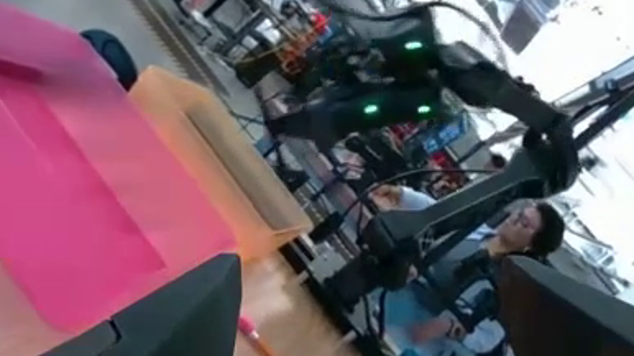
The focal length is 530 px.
**Question:** From where this photo was taken, how far away is point x=601, y=64? Use centimeters.
**Answer:** Point x=601, y=64 is at a depth of 394 cm.

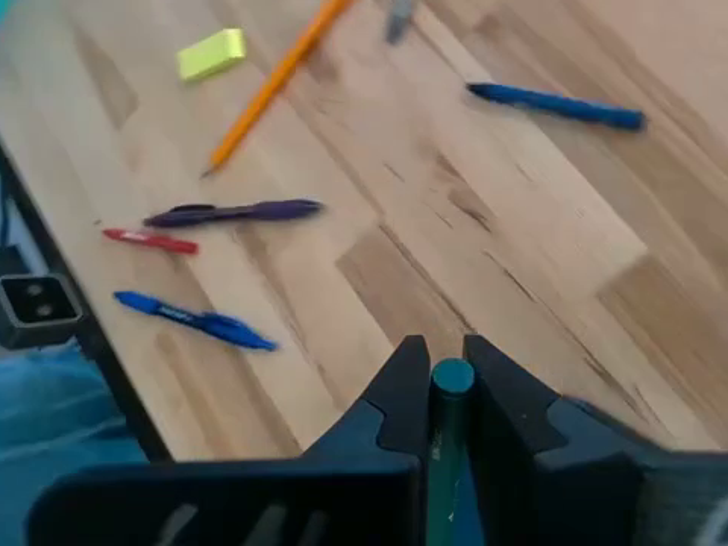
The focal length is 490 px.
**Question:** From where this photo was taken, how far away is point x=615, y=254? Use centimeters.
**Answer:** Point x=615, y=254 is at a depth of 22 cm.

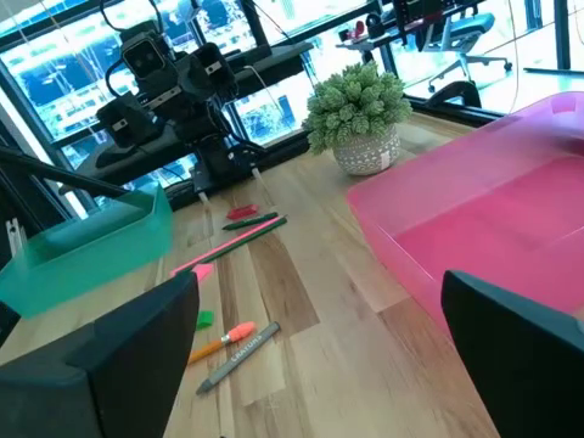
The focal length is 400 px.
**Question:** From where this photo was taken, how far away is point x=512, y=357? Use centimeters.
**Answer:** Point x=512, y=357 is at a depth of 8 cm.

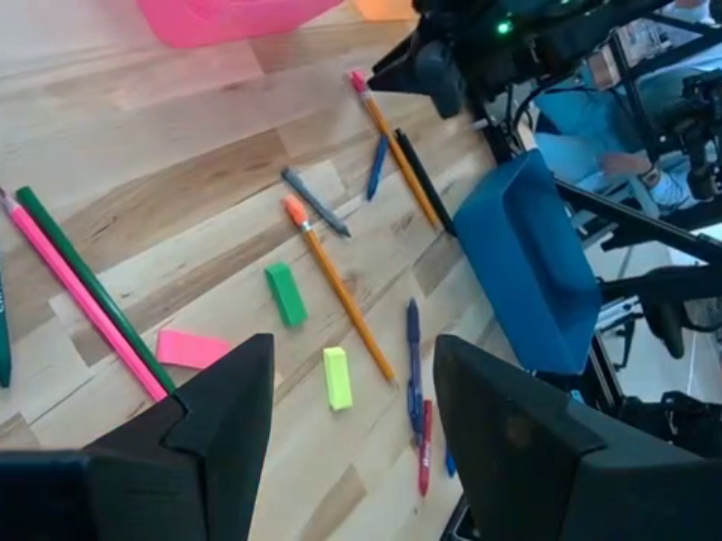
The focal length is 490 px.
**Question:** From where this photo was taken, how far away is point x=83, y=403? Use centimeters.
**Answer:** Point x=83, y=403 is at a depth of 26 cm.

